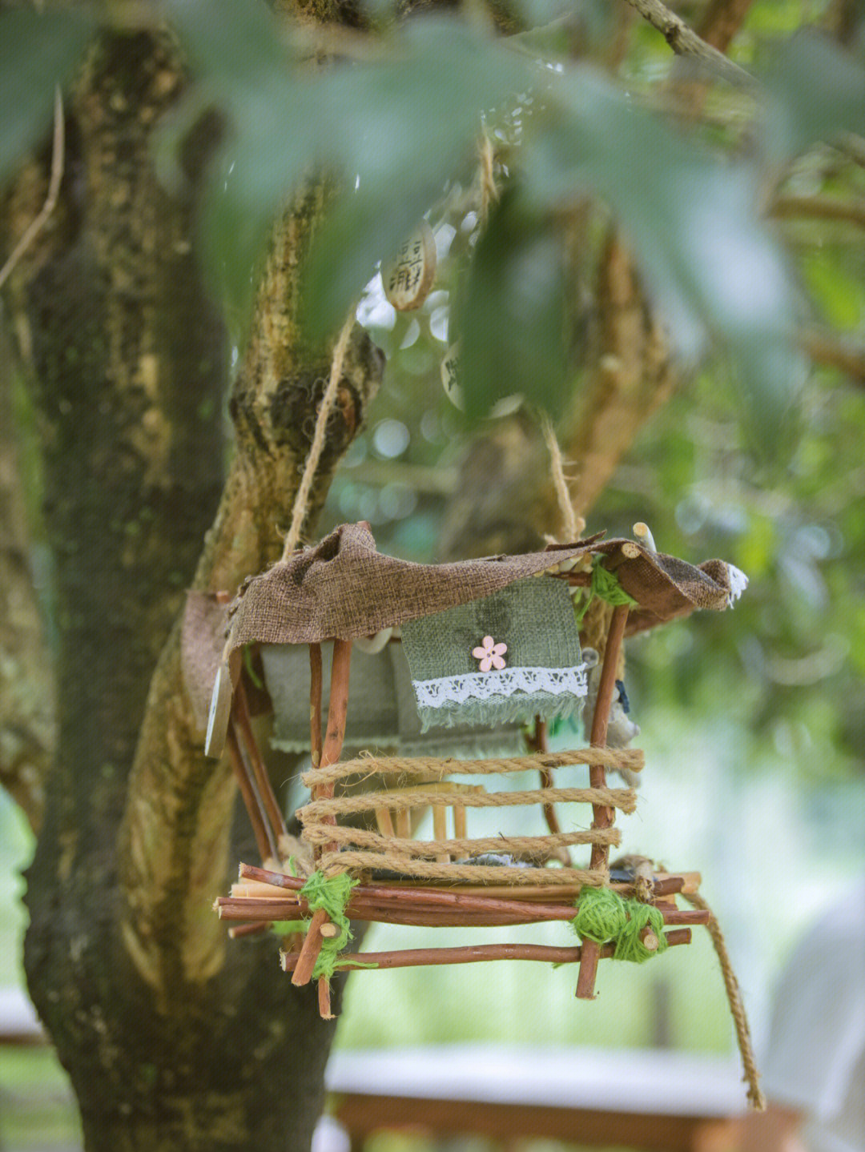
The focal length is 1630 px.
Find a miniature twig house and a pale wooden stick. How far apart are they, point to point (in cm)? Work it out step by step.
Miniature twig house: at (460, 690), depth: about 64.5 cm
Pale wooden stick: at (475, 953), depth: about 64.6 cm
Difference in the image plane: about 10.4 cm
Depth difference = 64.6 - 64.5 = 0.1 cm
Straight-line distance = sqrt(difference in the image plane^2 + depth difference^2) = sqrt(10.4^2 + 0.1^2) = 10.4 cm
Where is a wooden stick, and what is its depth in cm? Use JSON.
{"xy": [420, 910], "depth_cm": 63.6}
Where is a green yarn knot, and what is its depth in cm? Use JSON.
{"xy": [335, 911], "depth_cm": 62.3}
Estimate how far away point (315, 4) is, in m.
0.710
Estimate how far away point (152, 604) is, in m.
0.935
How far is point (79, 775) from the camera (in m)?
0.918
